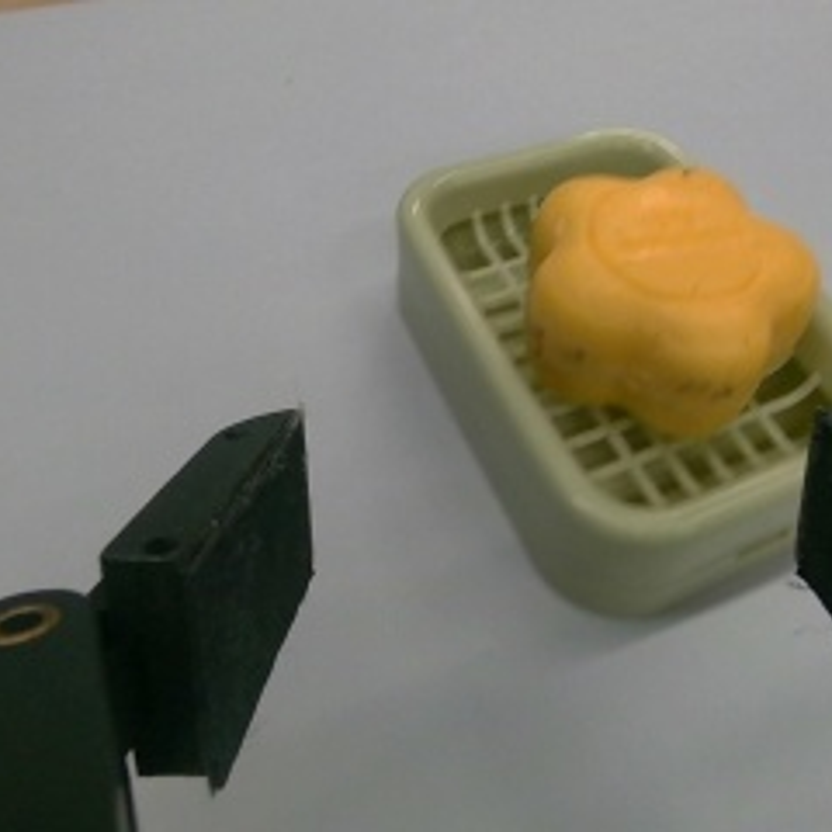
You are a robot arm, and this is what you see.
Checking: how far is the flower-shaped orange soap at (670, 299) from my camera right now? -> 5.8 in
Width of the flower-shaped orange soap at (670, 299) please. -> 2.4 in
Please report the distance between the lens and the soap dish at (646, 514). -> 5.6 in
Can you estimate how far the flower-shaped orange soap at (670, 299) is from the soap dish at (646, 514)? -> 1.7 in
